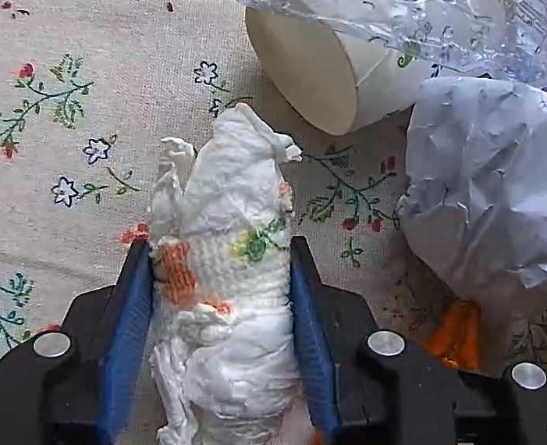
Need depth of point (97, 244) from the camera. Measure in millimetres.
Close to 149 mm.
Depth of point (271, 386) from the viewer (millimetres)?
100 mm or so.
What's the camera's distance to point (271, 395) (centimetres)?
Roughly 10.0 cm from the viewpoint.
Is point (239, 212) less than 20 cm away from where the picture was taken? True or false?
True
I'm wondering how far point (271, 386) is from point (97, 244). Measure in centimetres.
Straight line: 8.0 cm.
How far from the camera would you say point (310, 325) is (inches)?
Its depth is about 3.6 in.
